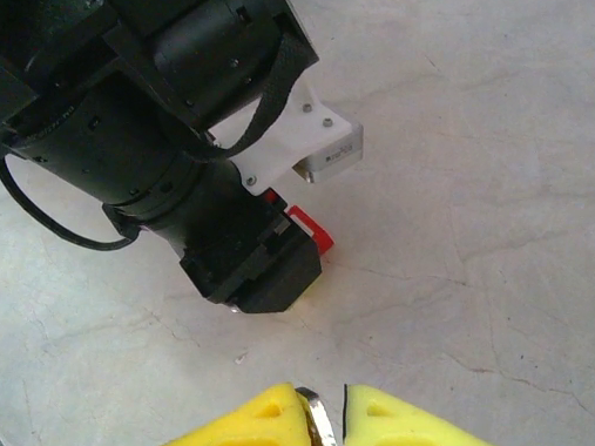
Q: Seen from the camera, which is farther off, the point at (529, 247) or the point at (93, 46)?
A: the point at (529, 247)
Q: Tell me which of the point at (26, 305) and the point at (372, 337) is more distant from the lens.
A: the point at (26, 305)
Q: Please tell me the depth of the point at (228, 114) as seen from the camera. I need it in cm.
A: roughly 18.8 centimeters
